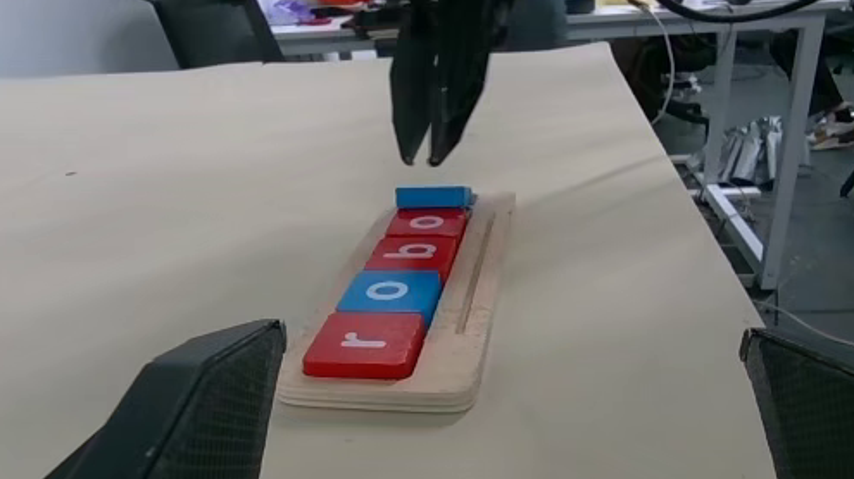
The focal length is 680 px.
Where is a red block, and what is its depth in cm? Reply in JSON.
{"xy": [356, 345], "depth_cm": 19.4}
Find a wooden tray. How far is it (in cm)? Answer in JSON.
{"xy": [444, 386], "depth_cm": 18.1}
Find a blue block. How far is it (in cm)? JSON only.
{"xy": [380, 292], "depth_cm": 22.3}
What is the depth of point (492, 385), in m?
0.190
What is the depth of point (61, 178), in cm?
41.0
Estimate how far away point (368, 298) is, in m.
0.219
